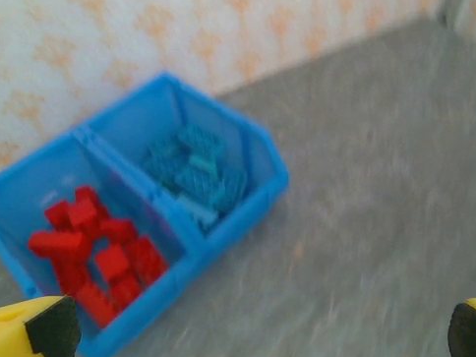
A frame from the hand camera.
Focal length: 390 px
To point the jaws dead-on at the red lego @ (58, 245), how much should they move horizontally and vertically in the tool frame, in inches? Left 9.5 inches, down 7.9 inches.
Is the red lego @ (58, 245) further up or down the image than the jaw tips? Up.
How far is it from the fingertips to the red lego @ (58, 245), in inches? About 16.9 inches.
